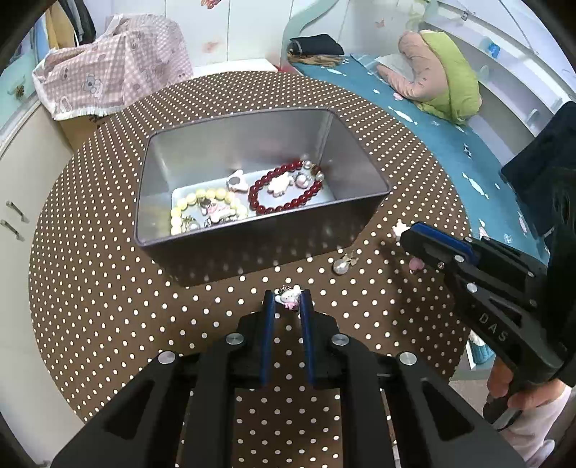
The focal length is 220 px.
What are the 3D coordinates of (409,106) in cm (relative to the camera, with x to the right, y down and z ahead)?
(70.3, -78.8, 98.1)

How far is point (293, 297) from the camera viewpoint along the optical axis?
0.432ft

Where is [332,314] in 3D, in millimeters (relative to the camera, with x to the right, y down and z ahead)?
(31, 52, 152)

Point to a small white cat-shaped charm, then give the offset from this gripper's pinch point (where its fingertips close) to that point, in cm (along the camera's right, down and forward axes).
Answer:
(288, 296), offset (0.0, -0.2, 0.1)

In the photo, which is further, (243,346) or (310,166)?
(310,166)

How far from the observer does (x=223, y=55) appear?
41.93 inches

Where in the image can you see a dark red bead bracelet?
(284, 193)

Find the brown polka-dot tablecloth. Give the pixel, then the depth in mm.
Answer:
[108, 295], 135 mm

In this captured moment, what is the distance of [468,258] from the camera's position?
0.118 m

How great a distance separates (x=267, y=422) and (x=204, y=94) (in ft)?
1.334

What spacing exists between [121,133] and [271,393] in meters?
0.363

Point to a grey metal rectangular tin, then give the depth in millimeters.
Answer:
(252,248), 123 millimeters

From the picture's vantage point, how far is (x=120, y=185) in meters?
0.184

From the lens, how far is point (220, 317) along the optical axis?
0.468 ft

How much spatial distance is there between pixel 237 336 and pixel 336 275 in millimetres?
104

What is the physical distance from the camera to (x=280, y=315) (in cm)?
14.9

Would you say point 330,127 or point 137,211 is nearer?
point 137,211

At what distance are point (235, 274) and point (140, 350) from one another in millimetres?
95

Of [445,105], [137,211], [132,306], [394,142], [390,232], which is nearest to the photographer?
[137,211]

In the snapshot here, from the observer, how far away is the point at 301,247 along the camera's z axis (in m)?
0.145

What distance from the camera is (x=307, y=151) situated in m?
0.195
